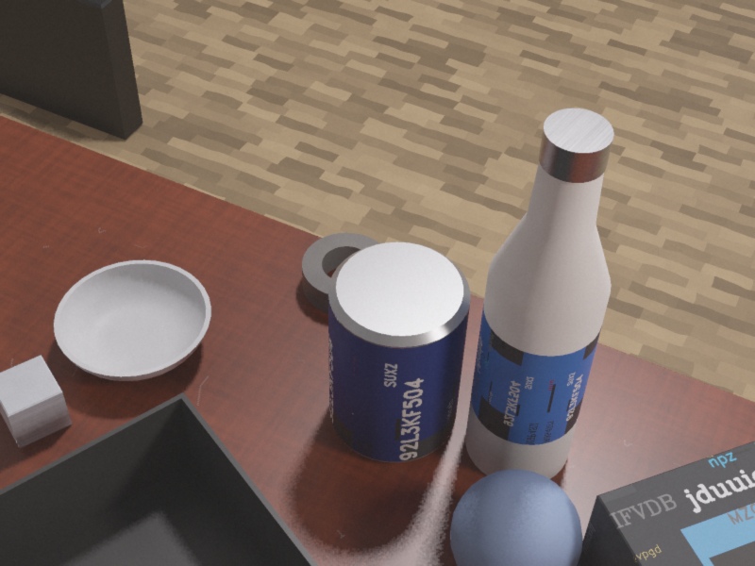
Question: Give the depth of the bowl at (132, 320) relative to the camera. (Unit: m) No need to be exact. Leave out the unit.
Answer: 0.70

Question: what depth is the can at (395, 350) at
(Unit: m) No need to be exact. Leave out the unit.
Answer: 0.56

Question: From the camera's point of view, is the ball at (515, 523) or the point at (105, 37) farther away?
Answer: point at (105, 37)

Question: Okay, the bottle at (544, 307) versus the point at (207, 36): which one's closer to the camera?
Answer: bottle at (544, 307)

